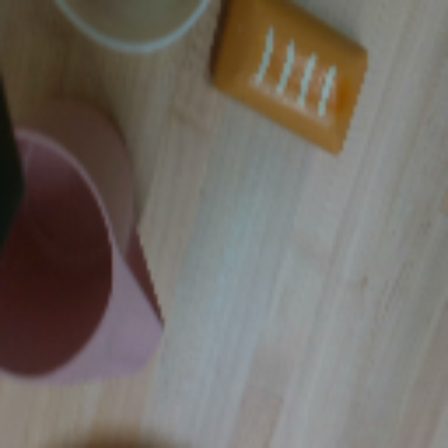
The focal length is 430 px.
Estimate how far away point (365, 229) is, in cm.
27.2
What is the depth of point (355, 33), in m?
0.250
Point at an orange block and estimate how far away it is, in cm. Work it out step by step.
Location: (278, 61)
Opposite edges: (225, 28), (355, 103)
Apparent size = √((355 − 225)² + (103 − 28)²) = 150 px
Actual size ≈ 7.8 cm
Depth = focal length × actual size / apparent size = 430 × 7.8 / 150 = 22.4 cm
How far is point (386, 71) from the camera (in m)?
0.255
